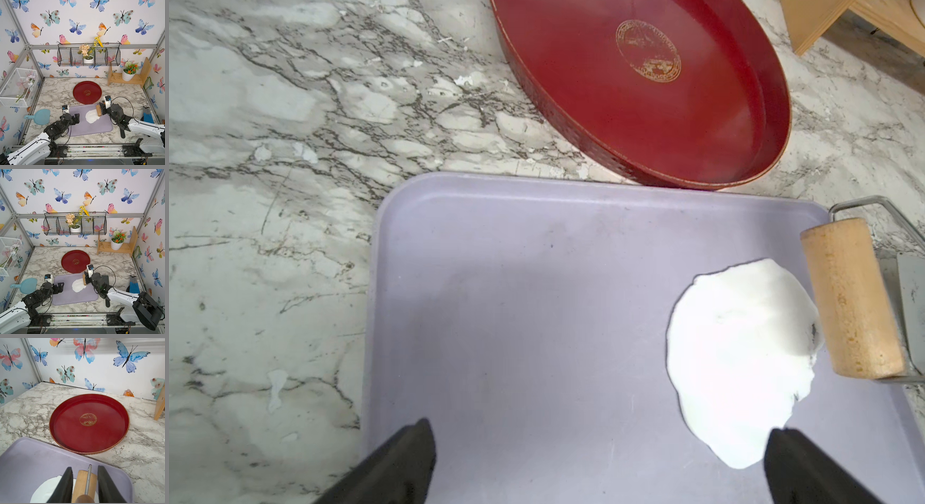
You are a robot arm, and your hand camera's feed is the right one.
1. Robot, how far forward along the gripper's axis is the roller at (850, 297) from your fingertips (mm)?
118mm.
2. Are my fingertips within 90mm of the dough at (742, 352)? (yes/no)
No.
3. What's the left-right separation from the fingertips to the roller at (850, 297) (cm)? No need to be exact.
Right by 15cm.
